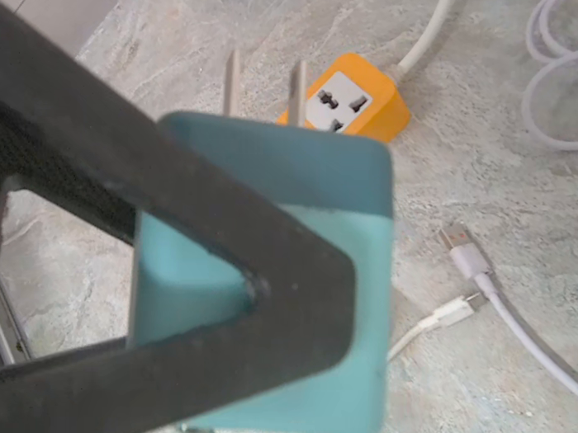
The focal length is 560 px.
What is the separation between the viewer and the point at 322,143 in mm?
104

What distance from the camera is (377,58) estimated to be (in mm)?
379

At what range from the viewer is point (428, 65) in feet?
1.189

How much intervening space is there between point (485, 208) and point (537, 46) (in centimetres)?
9.4

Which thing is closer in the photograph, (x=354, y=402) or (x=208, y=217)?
(x=208, y=217)

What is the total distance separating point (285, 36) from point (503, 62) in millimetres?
155

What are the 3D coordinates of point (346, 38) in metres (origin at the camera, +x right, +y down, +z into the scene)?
(0.037, -0.117, 0.397)

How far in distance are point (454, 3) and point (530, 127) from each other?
0.102 metres

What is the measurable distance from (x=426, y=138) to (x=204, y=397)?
0.289 m

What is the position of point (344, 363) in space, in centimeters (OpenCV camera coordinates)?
(0.8, 2.3, 10.0)

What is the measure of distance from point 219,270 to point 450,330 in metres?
0.235

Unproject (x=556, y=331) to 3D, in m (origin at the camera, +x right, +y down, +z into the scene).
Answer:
(0.118, 0.048, 0.287)

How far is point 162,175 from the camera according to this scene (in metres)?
0.077

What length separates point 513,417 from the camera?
282mm

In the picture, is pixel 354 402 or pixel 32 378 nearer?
pixel 32 378

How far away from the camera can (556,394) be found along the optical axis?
27.9cm

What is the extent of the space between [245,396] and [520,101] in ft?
0.955

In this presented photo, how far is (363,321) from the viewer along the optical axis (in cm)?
10.1

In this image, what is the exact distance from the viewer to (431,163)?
0.339 metres

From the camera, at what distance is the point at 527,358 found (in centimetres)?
28.7
